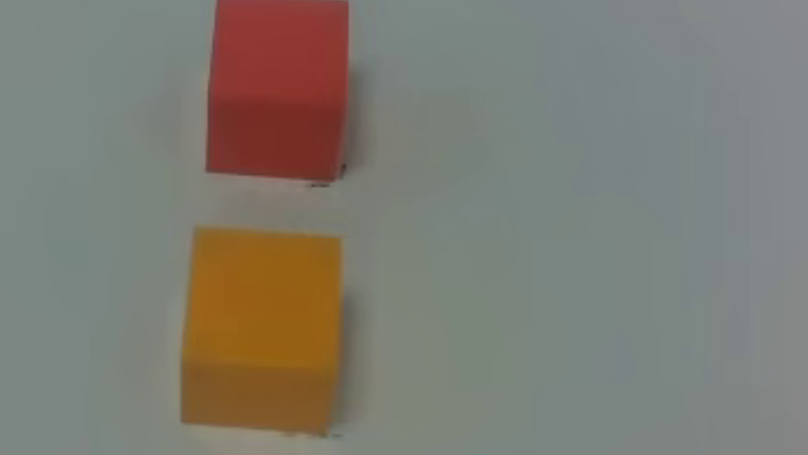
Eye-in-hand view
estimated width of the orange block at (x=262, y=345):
4 cm.
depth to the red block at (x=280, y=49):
42 cm.
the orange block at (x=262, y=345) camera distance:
36 cm.
